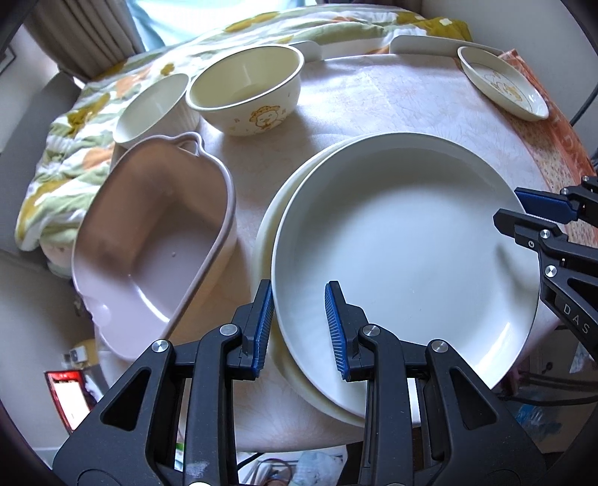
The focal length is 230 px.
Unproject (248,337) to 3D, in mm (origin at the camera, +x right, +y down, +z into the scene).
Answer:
(-18, 39, 75)

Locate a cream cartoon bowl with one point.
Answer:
(247, 90)

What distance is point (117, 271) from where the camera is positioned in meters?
0.166

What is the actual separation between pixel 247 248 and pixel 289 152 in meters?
0.092

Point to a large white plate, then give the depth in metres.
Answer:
(404, 239), 0.138 metres

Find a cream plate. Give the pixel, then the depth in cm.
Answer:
[267, 224], 13.6 cm

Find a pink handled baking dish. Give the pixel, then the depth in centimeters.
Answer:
(150,239), 18.5 centimeters

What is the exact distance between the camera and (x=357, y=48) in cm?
49.0

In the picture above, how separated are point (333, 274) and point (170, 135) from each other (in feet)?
0.666

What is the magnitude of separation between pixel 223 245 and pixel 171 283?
0.323 feet

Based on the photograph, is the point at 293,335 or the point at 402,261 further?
the point at 402,261

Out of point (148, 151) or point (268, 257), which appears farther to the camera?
point (148, 151)

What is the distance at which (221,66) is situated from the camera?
0.622 feet

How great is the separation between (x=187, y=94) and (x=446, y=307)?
0.271 metres

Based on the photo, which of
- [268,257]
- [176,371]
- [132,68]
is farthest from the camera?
[132,68]

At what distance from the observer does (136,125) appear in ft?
0.715

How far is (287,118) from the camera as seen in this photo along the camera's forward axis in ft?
0.698

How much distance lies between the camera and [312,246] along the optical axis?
13.3cm

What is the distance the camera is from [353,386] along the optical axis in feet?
0.325

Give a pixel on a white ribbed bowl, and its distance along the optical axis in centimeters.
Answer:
(153, 105), 22.1 centimeters

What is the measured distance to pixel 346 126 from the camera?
19.9cm

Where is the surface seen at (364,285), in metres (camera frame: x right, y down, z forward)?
(0.040, 0.034, 0.132)
